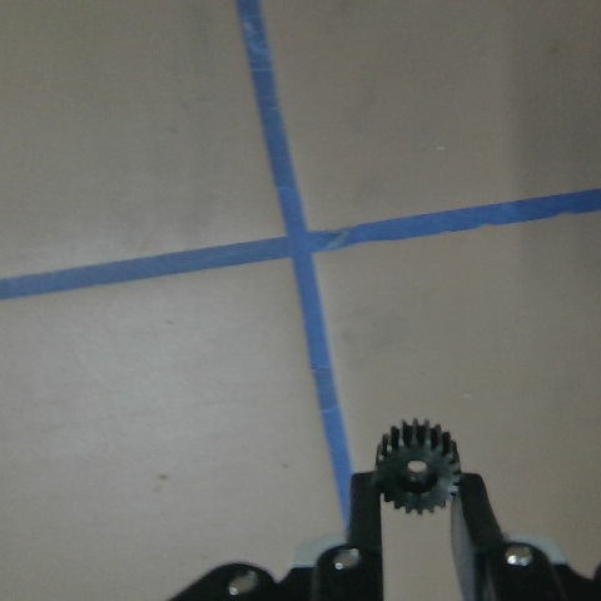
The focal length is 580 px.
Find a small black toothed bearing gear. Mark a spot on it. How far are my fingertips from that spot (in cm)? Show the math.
Where the fingertips would meet: pixel (414, 510), depth ≈ 16.0 cm
Small black toothed bearing gear: pixel (417, 470), depth ≈ 14.6 cm
Ahead = object depth - fingertip depth = 14.6 - 16.0 = -1.4 cm
Right of the fingertips ≈ 0.0 cm
Down from the fingertips ≈ -1.5 cm
Distance = √(ahead² + right² + down²) = √((-1.4)² + 0.0² + (-1.5)²) = 2.1 cm
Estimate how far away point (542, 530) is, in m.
0.314
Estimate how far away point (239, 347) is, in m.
0.286
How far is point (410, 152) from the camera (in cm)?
26.1
